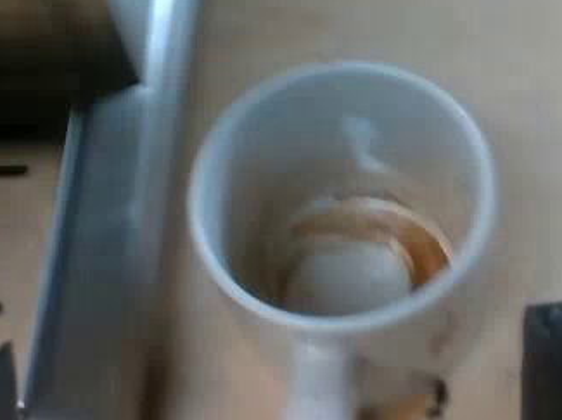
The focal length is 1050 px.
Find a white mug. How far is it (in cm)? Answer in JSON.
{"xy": [344, 132], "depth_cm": 32.4}
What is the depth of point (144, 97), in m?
0.36
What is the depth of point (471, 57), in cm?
40.9
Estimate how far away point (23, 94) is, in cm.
35.9
